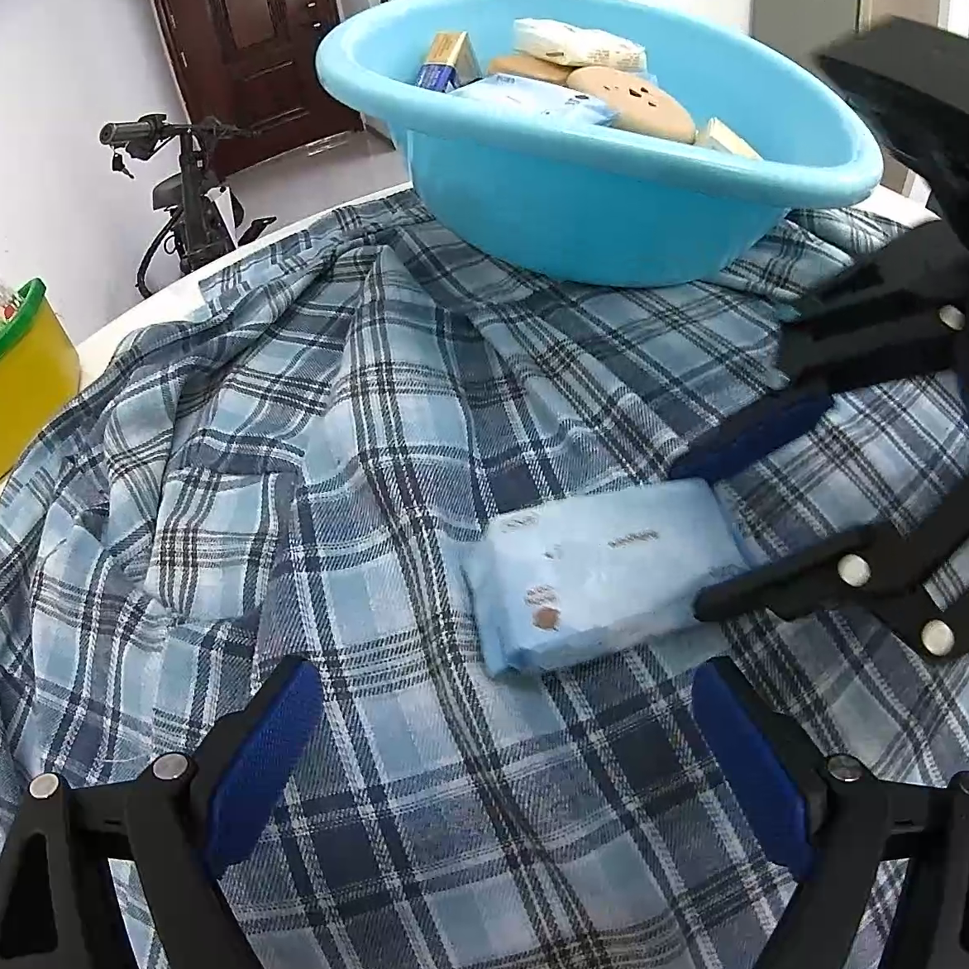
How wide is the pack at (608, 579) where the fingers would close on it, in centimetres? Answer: 4.6
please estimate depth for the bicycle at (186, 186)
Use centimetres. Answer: 63.8
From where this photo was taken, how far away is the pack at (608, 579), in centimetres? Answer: 13.8
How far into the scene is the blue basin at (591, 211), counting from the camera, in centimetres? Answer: 18.0
